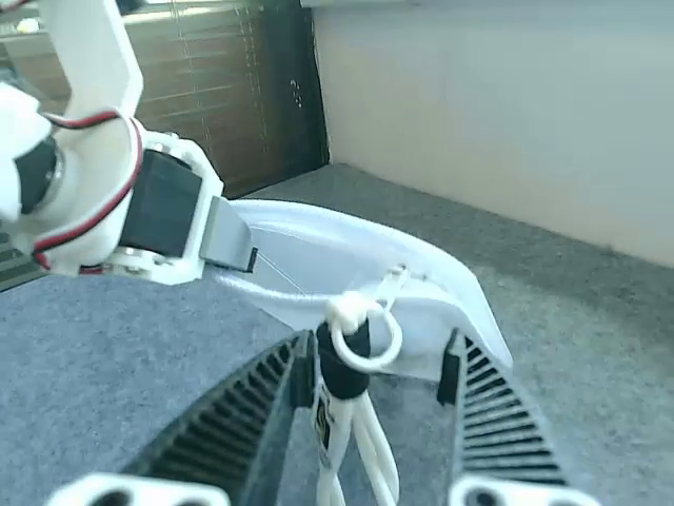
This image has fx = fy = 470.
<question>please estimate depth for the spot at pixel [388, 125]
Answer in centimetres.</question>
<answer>65.1</answer>
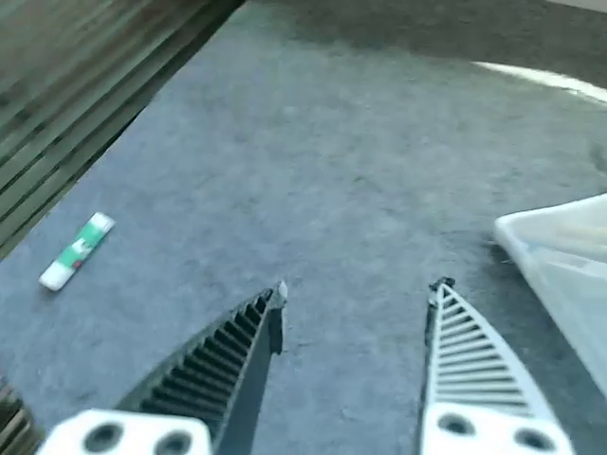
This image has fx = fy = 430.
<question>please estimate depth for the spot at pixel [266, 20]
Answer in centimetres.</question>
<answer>51.3</answer>
